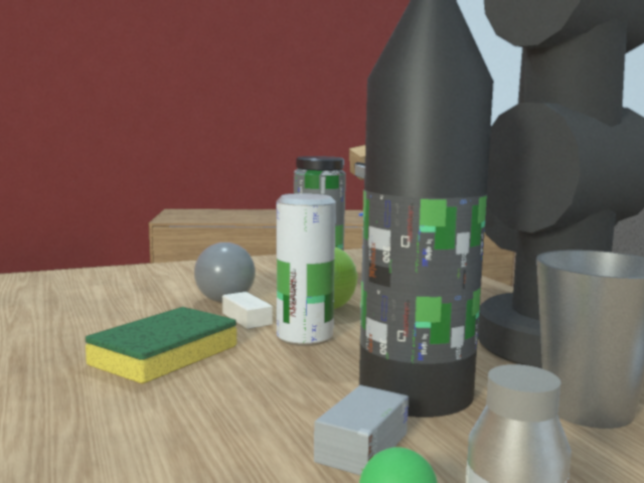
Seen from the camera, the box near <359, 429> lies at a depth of thirty-eight centimetres.
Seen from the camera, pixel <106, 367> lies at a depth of fifty-three centimetres.
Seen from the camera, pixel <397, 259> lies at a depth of forty-four centimetres.
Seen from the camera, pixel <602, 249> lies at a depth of fifty-five centimetres.
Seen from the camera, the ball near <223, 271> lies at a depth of seventy centimetres.
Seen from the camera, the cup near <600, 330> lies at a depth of forty-two centimetres.
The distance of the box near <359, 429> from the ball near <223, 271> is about thirty-five centimetres.
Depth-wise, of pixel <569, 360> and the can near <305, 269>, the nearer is pixel <569, 360>.
